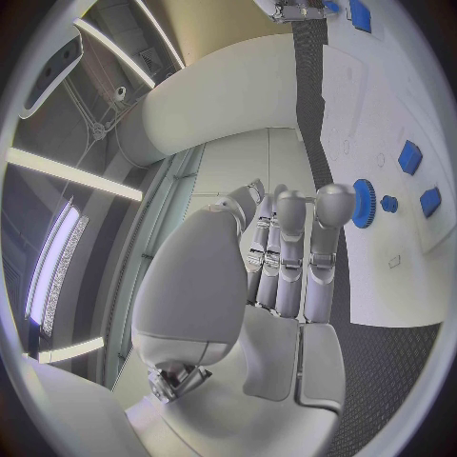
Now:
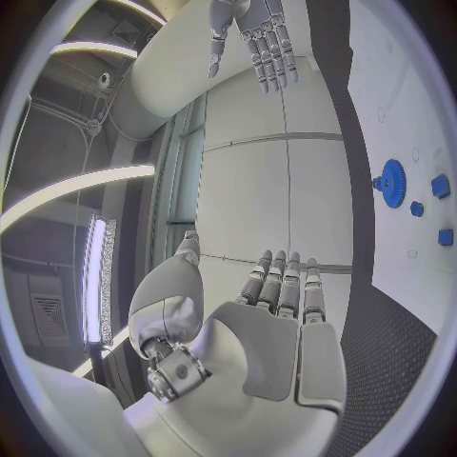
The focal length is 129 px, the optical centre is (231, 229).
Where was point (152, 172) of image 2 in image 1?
[140, 199]
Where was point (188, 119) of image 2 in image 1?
[185, 164]
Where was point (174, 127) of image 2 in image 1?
[170, 166]
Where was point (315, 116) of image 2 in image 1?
[298, 181]
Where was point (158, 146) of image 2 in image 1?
[151, 178]
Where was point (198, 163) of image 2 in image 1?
[185, 205]
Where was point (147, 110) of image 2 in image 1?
[149, 140]
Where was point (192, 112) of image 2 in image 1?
[190, 159]
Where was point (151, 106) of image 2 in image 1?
[154, 137]
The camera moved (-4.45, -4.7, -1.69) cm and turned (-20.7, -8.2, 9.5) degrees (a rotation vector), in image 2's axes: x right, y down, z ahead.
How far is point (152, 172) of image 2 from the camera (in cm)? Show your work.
Same point in image 1: (140, 199)
Lens distortion: too large to triangulate
Depth ~ 120.0 cm
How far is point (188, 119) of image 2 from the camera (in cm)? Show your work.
Same point in image 1: (185, 164)
Lens distortion: too large to triangulate
Depth ~ 176.9 cm
